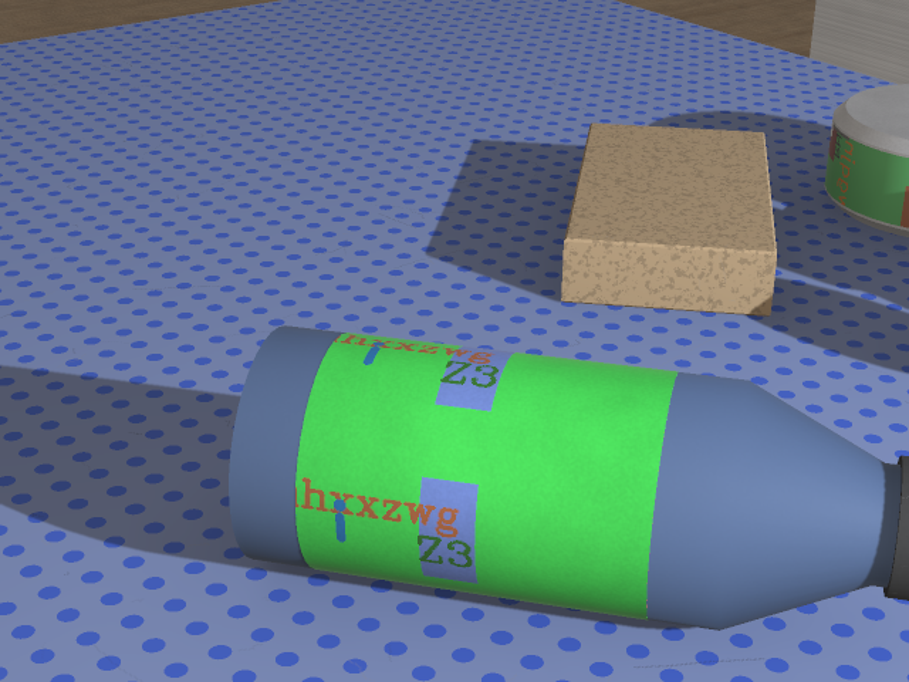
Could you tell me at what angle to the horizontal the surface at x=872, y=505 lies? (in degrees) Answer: 49
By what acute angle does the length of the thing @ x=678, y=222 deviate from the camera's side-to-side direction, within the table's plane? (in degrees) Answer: 82
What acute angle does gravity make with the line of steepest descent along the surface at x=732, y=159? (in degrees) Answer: 90
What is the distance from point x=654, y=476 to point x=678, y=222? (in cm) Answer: 19.8
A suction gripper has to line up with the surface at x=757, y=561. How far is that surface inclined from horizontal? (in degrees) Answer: 86
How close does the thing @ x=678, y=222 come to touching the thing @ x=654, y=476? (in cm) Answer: 12.4
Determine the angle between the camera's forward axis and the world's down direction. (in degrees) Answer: 64
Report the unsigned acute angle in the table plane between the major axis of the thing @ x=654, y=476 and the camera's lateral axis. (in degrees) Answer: 14
